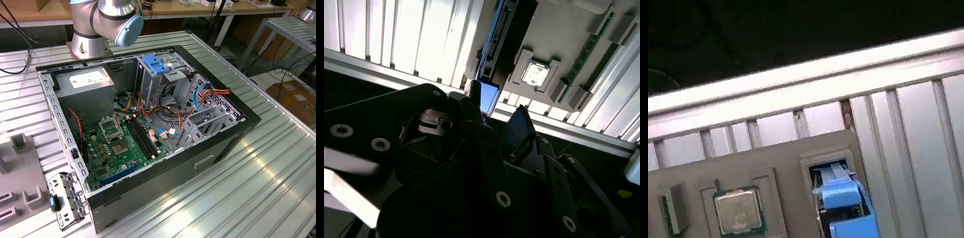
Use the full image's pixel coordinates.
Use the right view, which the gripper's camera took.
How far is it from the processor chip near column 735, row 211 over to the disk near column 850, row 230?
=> 0.160 m
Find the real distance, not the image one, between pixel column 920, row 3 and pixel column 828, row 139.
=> 0.942 m
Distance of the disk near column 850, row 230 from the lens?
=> 0.173 m
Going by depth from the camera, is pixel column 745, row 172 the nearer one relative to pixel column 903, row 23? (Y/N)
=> Y
